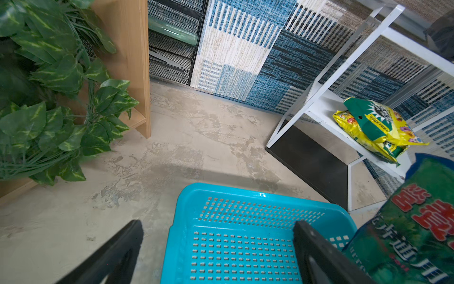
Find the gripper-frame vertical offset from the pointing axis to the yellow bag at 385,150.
Down by 81 millimeters

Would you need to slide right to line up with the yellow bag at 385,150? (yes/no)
Yes

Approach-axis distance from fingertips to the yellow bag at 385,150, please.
~218 millimeters

